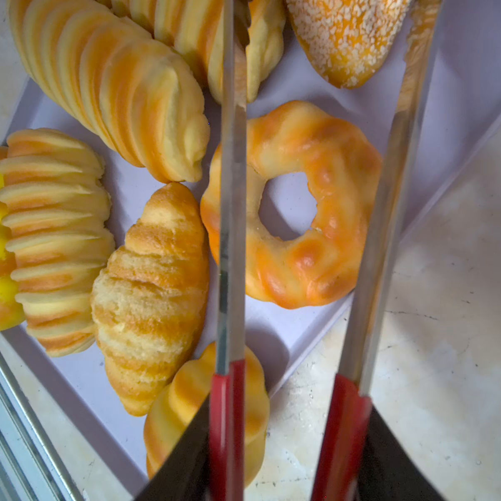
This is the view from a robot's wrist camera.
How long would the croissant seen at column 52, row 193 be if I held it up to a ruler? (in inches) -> 5.3
